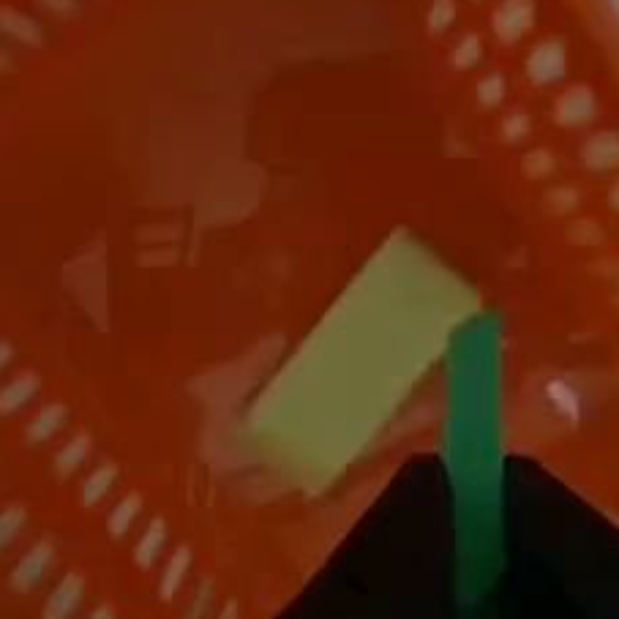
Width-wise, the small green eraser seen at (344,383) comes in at 0.8 inches.
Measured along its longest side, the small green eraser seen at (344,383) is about 1.9 inches.
